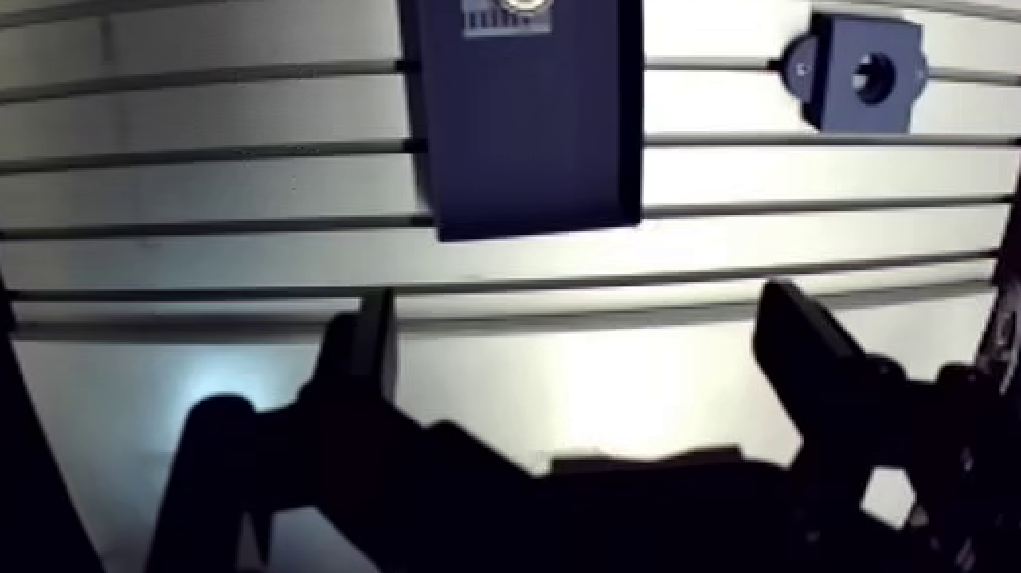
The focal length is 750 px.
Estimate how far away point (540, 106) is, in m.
0.442
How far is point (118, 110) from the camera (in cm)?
43.6
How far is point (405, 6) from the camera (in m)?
0.420
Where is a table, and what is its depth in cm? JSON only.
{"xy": [171, 96], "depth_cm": 43.5}
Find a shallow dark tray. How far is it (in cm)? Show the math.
Pixel: (532, 155)
Endpoints: (403, 62), (642, 50)
Size in pixels = sqrt((642 - 403)^2 + (62 - 50)^2) = 239 px
Real size ≈ 14.0 cm
Depth = focal length * real size / size in pixels = 750 * 14.0 / 239 = 43.9 cm
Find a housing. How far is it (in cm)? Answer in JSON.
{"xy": [857, 73], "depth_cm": 44.5}
